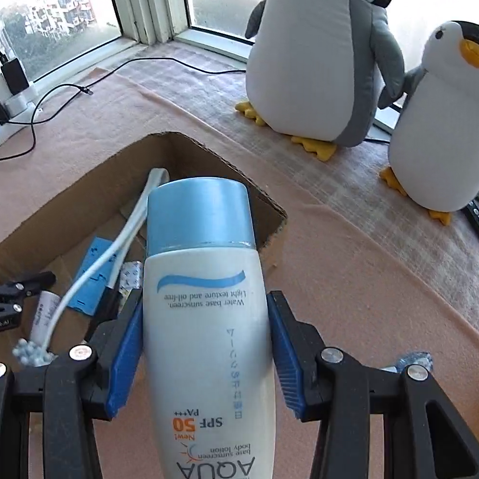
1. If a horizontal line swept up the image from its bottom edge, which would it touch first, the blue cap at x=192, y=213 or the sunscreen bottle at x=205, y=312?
the sunscreen bottle
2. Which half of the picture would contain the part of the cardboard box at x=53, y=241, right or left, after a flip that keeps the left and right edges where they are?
left
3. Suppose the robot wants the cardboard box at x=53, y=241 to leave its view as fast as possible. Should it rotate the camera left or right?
right
